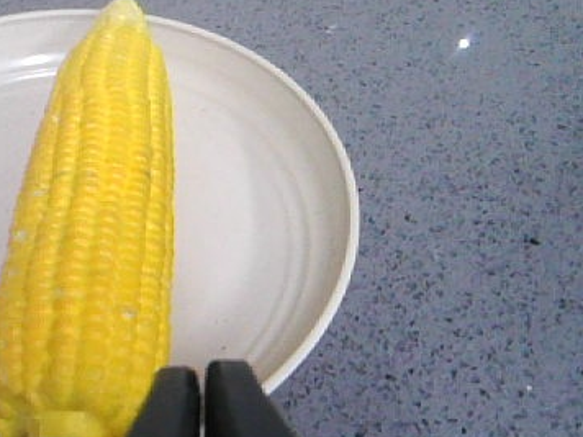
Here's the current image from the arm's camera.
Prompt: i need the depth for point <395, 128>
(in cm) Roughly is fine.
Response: Estimated at 33 cm.

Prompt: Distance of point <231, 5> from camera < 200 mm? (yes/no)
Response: no

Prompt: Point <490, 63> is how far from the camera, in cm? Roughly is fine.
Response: Maybe 36 cm.

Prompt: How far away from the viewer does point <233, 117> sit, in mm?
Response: Estimated at 303 mm.

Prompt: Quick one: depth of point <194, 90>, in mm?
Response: It's about 310 mm away.

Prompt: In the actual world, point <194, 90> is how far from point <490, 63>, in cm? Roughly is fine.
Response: Approximately 13 cm.

